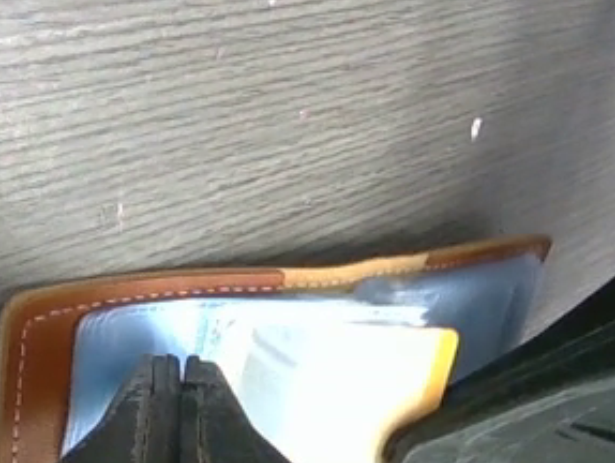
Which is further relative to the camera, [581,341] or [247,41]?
[581,341]

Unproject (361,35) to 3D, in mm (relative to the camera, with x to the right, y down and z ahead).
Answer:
(10, -38, 167)

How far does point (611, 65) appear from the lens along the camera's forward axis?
24.8 cm

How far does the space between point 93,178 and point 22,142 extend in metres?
0.014

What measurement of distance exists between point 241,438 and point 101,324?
4.5 cm

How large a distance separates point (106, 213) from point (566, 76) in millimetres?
143

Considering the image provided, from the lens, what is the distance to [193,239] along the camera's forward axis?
15.2 cm

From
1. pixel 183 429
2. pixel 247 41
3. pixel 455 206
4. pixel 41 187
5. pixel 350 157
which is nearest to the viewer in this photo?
pixel 183 429

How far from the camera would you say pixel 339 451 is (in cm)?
17.9

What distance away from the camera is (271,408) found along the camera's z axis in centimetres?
16.6

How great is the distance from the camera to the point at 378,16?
169 millimetres

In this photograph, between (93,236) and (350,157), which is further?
(350,157)

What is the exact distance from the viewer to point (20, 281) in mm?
127

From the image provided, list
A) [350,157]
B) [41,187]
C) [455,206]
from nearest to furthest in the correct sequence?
[41,187], [350,157], [455,206]

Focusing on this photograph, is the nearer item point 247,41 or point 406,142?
point 247,41

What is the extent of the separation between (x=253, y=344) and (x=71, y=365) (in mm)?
37

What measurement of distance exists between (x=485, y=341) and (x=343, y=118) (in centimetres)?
8.3

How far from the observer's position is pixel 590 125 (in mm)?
252

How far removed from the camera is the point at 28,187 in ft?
0.404

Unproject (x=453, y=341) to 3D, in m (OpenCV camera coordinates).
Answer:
(0.031, 0.024, 0.186)

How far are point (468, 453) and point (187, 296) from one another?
7.3 centimetres

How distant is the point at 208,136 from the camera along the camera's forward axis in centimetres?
14.7

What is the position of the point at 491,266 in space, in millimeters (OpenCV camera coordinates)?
(44, 9, 212)
